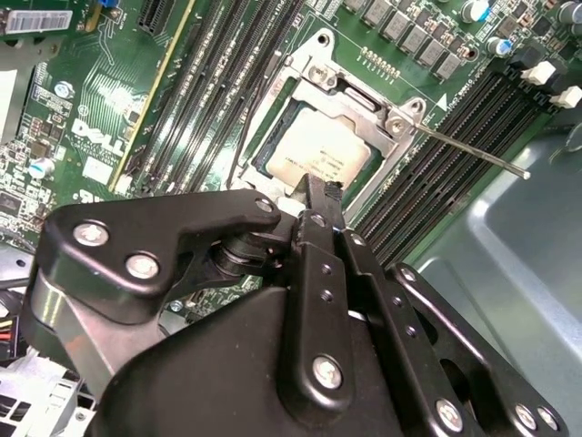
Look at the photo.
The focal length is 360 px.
### If I'm looking through this camera, how far away is the cpu cover at column 359, row 104 in cm? Answer in JSON.
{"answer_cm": 17.1}

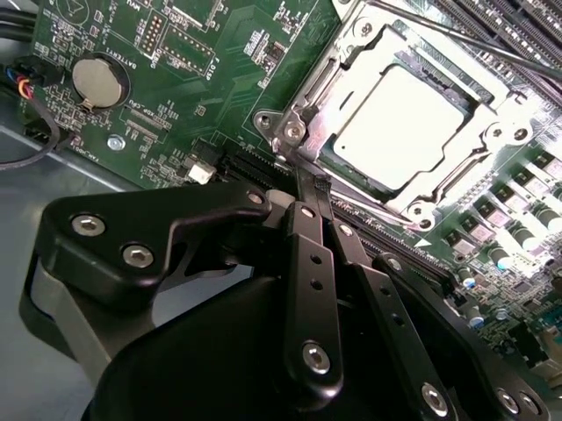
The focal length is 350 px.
### If I'm looking through this camera, how far away is pixel column 211, row 47 in cm? Answer in JSON.
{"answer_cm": 13.7}

